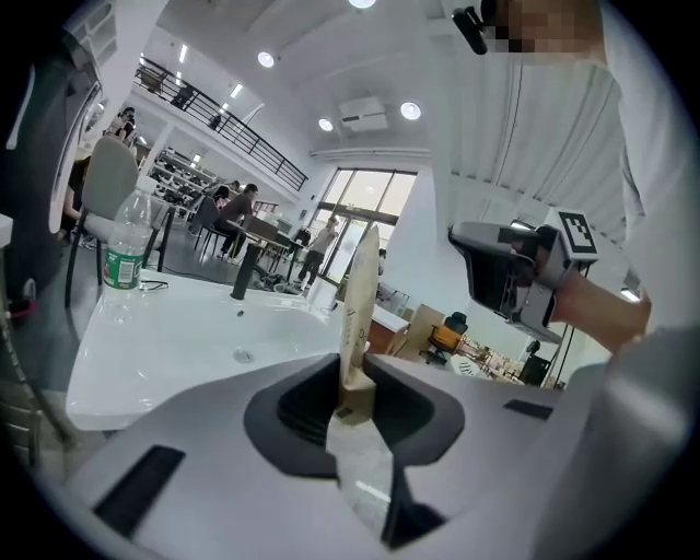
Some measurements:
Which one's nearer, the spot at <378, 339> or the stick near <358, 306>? stick near <358, 306>
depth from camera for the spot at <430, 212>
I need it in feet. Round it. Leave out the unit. 13
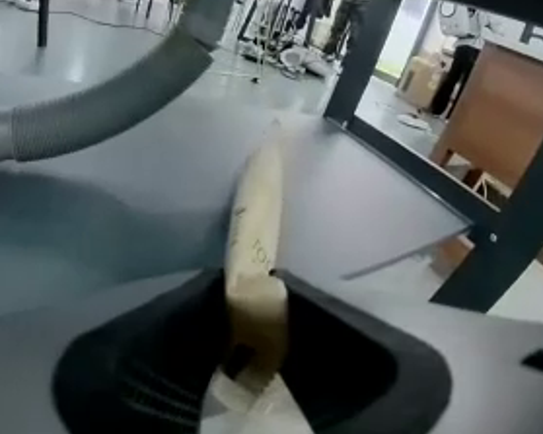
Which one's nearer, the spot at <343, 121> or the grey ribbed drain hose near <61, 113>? grey ribbed drain hose near <61, 113>
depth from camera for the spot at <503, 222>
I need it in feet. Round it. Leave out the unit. 1
